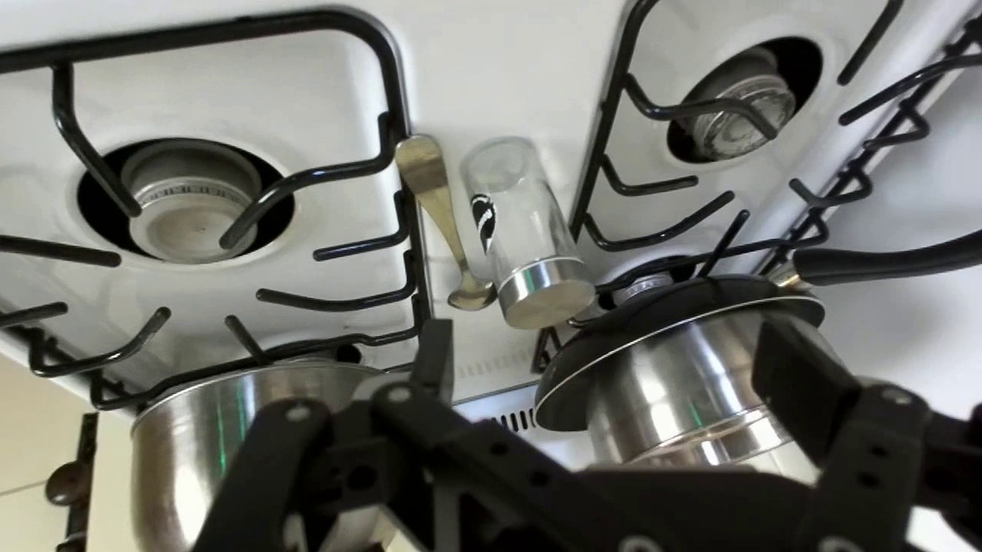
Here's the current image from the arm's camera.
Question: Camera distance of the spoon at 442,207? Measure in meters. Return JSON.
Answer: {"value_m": 0.32}

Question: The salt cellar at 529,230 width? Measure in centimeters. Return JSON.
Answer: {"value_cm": 4}

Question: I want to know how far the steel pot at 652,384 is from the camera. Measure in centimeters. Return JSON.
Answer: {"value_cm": 38}

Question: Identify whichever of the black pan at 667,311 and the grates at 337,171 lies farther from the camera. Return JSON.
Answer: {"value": "black pan"}

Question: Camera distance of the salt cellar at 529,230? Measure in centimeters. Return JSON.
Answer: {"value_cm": 28}

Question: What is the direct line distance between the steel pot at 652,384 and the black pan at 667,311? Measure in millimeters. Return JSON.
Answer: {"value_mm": 57}

